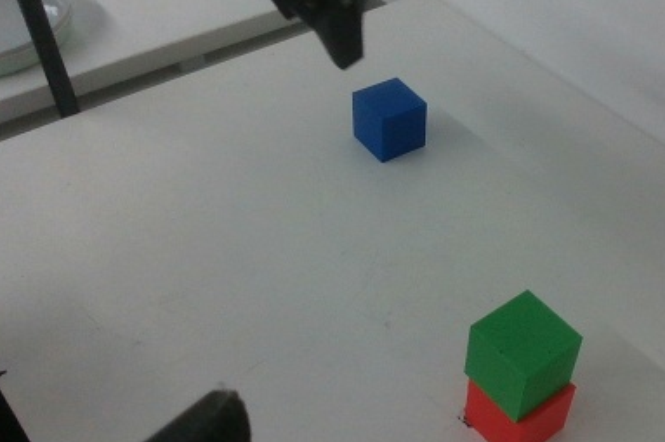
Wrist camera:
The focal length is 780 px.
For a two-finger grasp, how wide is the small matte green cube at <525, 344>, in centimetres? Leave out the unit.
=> 6.6
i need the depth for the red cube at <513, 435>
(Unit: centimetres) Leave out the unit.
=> 50.7
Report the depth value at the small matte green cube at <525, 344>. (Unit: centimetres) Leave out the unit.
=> 47.1
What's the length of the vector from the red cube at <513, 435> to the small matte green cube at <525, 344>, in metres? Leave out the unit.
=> 0.074
